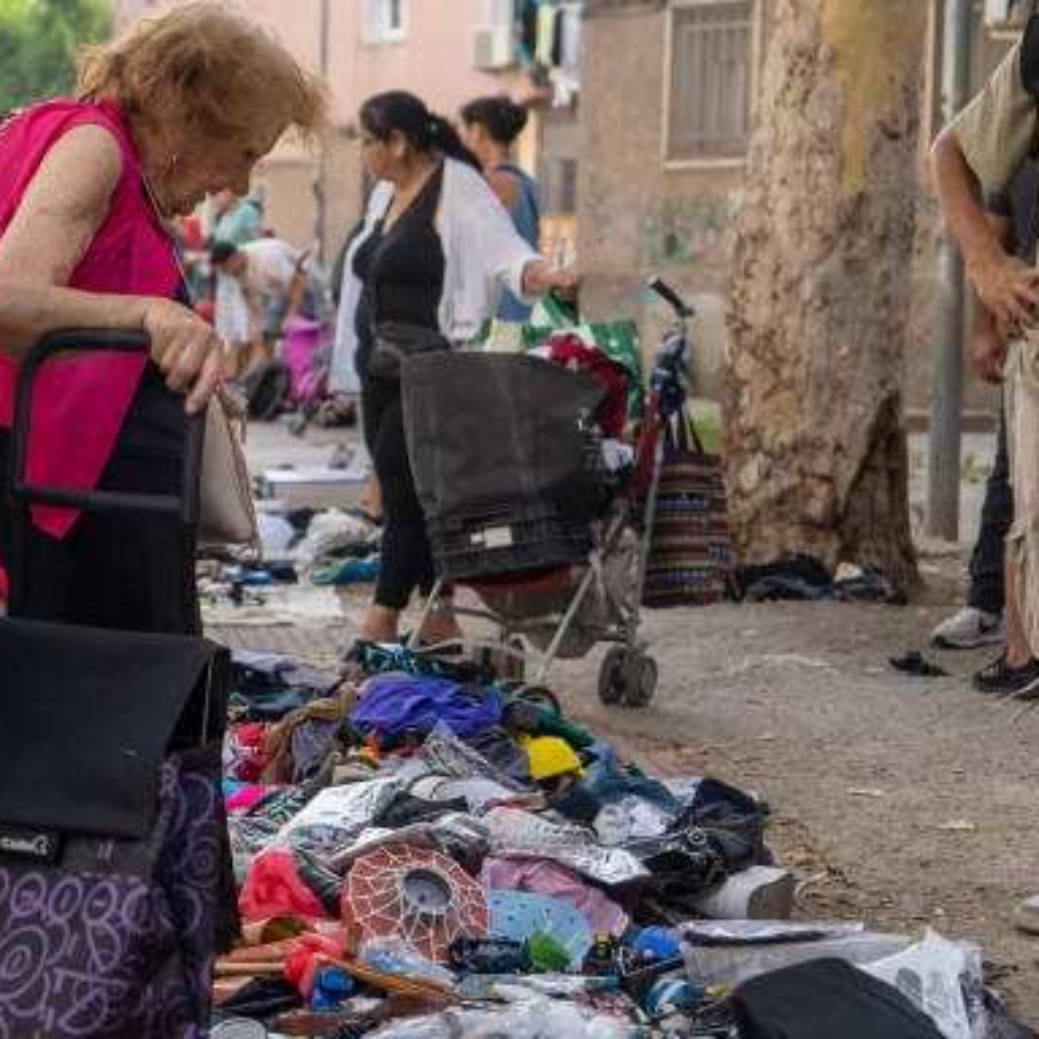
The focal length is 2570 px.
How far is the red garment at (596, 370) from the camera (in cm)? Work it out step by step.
Opposite edges: (555, 338), (623, 436)
Actual size ≈ 37.2 cm
Size in the image = √((623 − 555)² + (436 − 338)²) = 119 px
Distance = focal length × actual size / size in the image = 2570 × 37.2 / 119 = 803.4 cm
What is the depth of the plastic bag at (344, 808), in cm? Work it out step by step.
Opposite edges: (270, 846), (401, 781)
Actual size ≈ 33.1 cm
Size in the image = √((401 − 270)² + (846 − 781)²) = 146 px
Distance = focal length × actual size / size in the image = 2570 × 33.1 / 146 = 582.7 cm
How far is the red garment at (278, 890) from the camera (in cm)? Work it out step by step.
Opposite edges: (238, 908), (325, 908)
Actual size ≈ 18.0 cm
Size in the image = 325 − 238 = 87 px
Distance = focal length × actual size / size in the image = 2570 × 18.0 / 87 = 531.7 cm
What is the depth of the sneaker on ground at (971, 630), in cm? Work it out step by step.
Opposite edges: (930, 632), (1004, 632)
Actual size ≈ 26.9 cm
Size in the image = 1004 − 930 = 74 px
Distance = focal length × actual size / size in the image = 2570 × 26.9 / 74 = 934.2 cm
